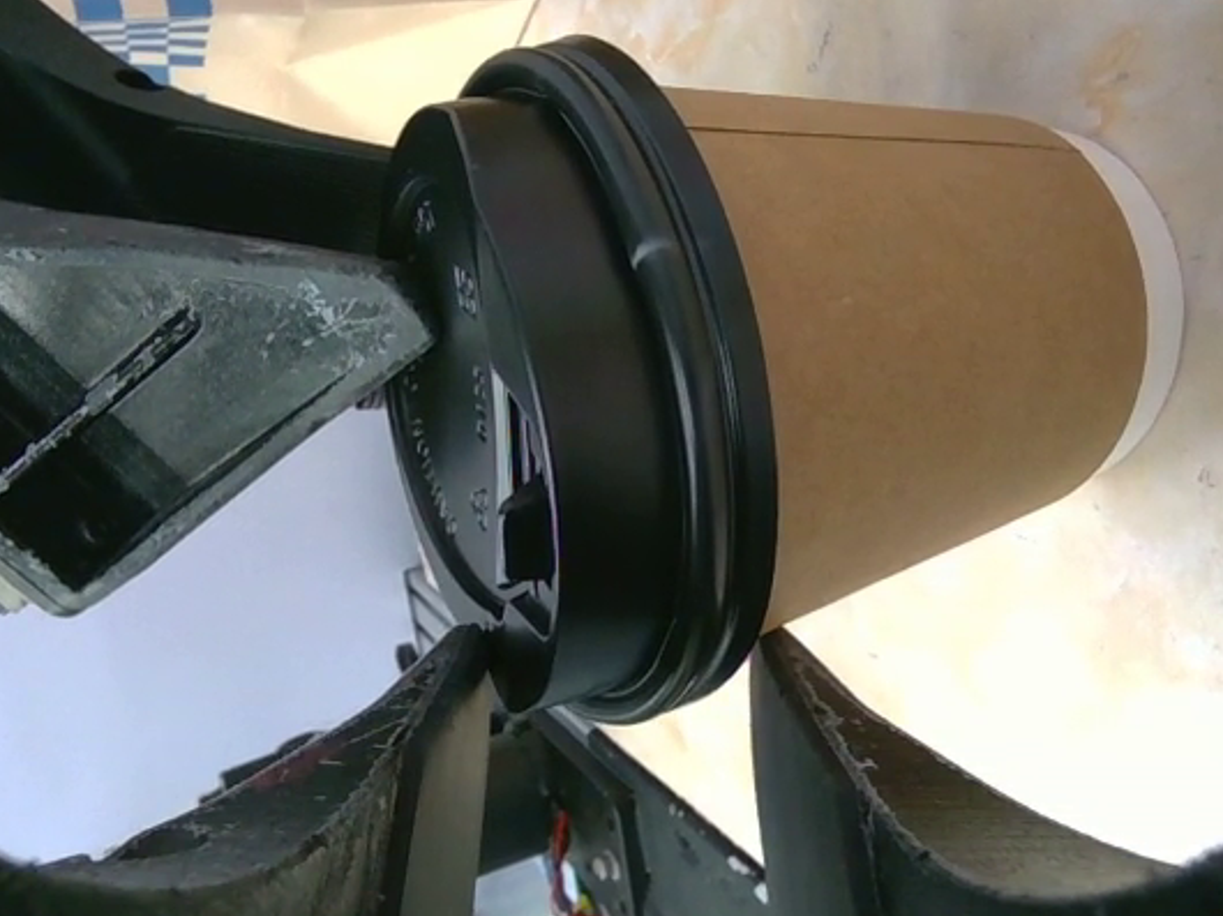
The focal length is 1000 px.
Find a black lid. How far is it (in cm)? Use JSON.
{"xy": [584, 400], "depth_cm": 9.9}
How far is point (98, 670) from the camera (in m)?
0.68
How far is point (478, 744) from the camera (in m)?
0.11
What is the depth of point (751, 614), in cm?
10.9
